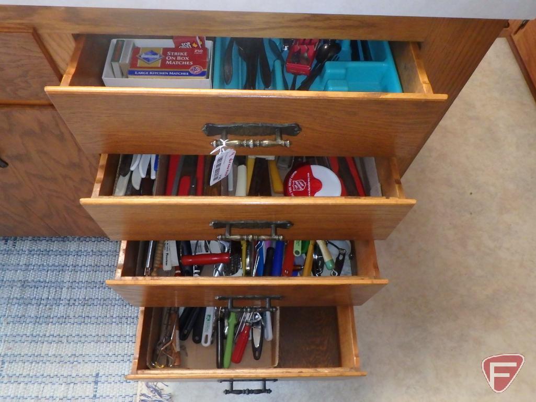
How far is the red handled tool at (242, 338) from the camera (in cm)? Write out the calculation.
Edge pixels: (248, 313), (236, 363)
True span across the view: about 10.8 cm
Apparent span = sqrt((248 - 236)^2 + (363 - 313)^2) = 51 px
Focal length: about 460 px
Distance = focal length * true span / apparent span = 460 * 10.8 / 51 = 97.4 cm
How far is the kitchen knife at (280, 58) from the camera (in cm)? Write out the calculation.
Edge pixels: (270, 38), (288, 88)
True span across the view: about 9.3 cm
Apparent span = sqrt((288 - 270)^2 + (88 - 38)^2) = 53 px
Distance = focal length * true span / apparent span = 460 * 9.3 / 53 = 80.7 cm
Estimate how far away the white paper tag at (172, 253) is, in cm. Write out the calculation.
Edge pixels: (171, 240), (175, 266)
True span across the view: about 5.4 cm
Apparent span = sqrt((175 - 171)^2 + (266 - 240)^2) = 26 px
Distance = focal length * true span / apparent span = 460 * 5.4 / 26 = 95.5 cm
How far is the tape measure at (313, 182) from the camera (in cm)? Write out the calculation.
Edge pixels: (285, 181), (340, 181)
True span across the view: about 10.8 cm
Apparent span = 340 - 285 = 55 px
Distance = focal length * true span / apparent span = 460 * 10.8 / 55 = 90.3 cm
